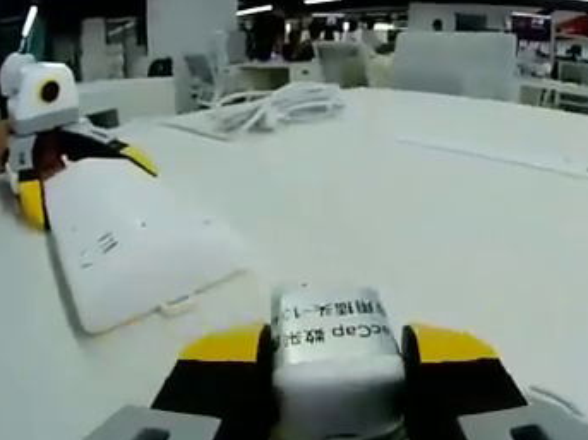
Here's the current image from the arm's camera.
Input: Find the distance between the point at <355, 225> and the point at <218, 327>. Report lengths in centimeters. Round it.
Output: 12 centimeters
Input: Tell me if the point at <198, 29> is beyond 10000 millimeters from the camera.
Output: no
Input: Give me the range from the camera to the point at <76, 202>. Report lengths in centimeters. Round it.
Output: 22 centimeters
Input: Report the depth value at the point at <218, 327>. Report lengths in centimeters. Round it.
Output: 16 centimeters
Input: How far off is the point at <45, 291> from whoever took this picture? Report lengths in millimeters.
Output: 181 millimeters
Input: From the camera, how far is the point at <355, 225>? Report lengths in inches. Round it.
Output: 10 inches
